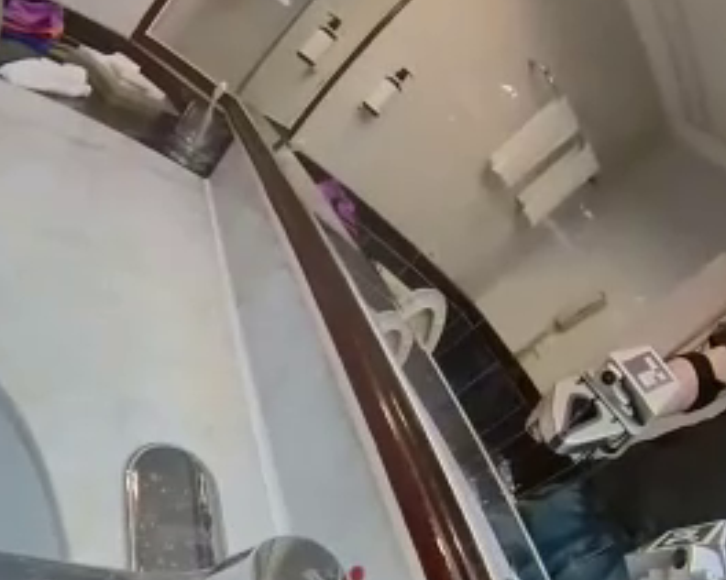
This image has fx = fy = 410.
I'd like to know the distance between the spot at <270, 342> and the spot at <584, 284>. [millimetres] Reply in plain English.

The vector from the spot at <270, 342> to the spot at <584, 284> has a length of 1694 mm.

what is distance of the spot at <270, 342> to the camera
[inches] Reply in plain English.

The spot at <270, 342> appears at a camera distance of 15.1 in.

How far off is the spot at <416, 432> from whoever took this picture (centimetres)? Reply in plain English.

The spot at <416, 432> sits 23.7 cm from the camera.

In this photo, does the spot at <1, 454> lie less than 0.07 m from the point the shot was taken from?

No

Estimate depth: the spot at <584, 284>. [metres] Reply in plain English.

The depth of the spot at <584, 284> is 1.743 m.

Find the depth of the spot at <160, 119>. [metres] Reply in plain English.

The distance from the camera to the spot at <160, 119> is 0.858 m.

